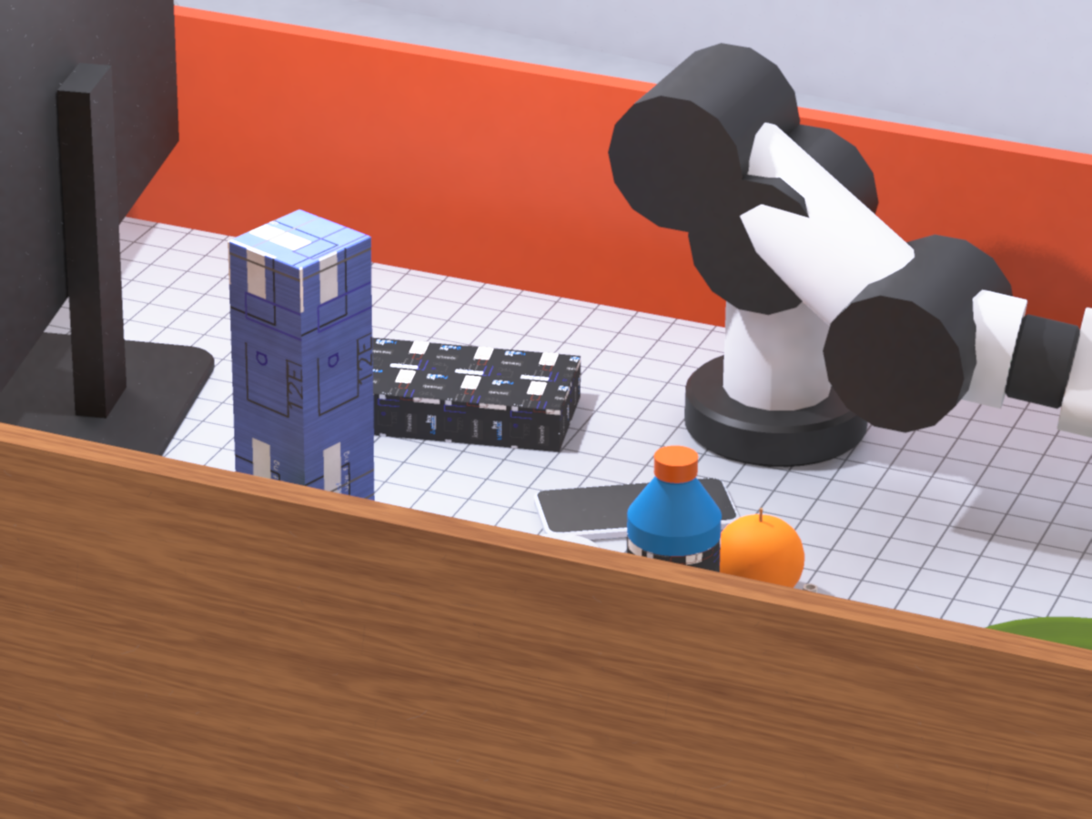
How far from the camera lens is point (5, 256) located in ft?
8.76

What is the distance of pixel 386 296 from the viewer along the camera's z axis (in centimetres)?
309.1

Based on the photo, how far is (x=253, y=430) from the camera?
2707mm

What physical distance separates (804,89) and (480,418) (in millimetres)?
2971

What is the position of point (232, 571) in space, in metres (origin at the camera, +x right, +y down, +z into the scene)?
(-0.178, 0.092, 2.116)

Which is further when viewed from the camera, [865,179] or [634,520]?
[865,179]

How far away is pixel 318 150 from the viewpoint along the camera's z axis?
3226 millimetres

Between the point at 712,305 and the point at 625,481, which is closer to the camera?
the point at 625,481

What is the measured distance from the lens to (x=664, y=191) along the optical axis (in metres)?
2.77

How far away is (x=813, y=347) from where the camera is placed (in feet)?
9.25

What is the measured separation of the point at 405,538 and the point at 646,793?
7.70 inches

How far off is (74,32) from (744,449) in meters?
0.59

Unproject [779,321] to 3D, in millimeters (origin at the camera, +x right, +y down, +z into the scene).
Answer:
(175, -66, 2803)

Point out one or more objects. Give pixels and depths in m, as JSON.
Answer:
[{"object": "box", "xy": [474, 394], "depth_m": 2.851}]

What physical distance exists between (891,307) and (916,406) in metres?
0.08

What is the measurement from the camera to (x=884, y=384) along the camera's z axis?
269.7 centimetres

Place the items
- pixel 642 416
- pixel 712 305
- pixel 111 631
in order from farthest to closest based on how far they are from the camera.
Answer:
pixel 712 305, pixel 642 416, pixel 111 631

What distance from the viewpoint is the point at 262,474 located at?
271.7 centimetres
